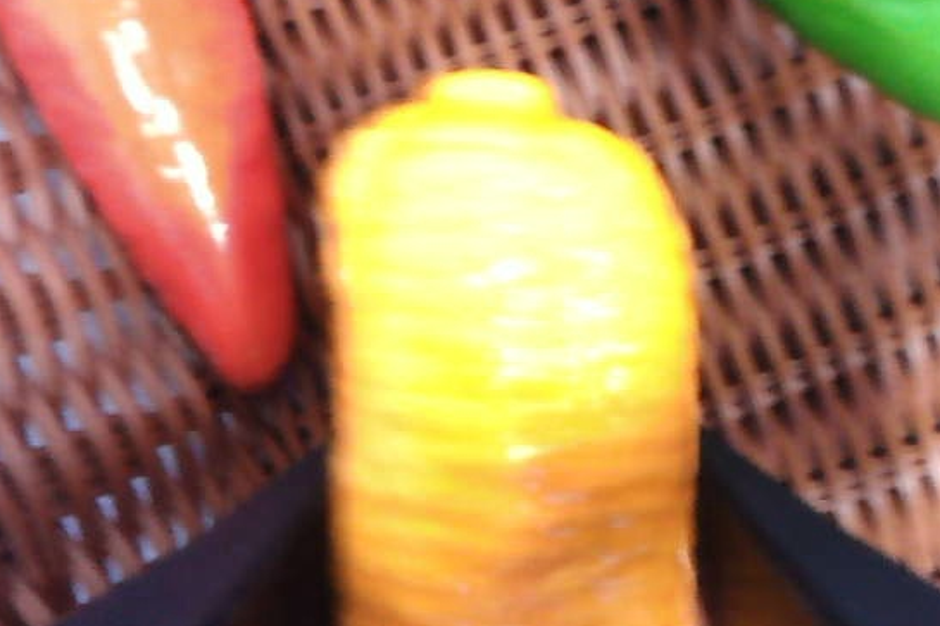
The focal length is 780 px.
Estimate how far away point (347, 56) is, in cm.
13.3
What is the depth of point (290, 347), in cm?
12.6
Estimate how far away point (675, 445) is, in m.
0.087
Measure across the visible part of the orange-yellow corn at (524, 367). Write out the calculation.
Real size ≈ 4.2 cm
Edge pixels: (329, 371), (695, 365)
Size in the image = √((695 - 329)² + (371 - 365)²) = 366 px
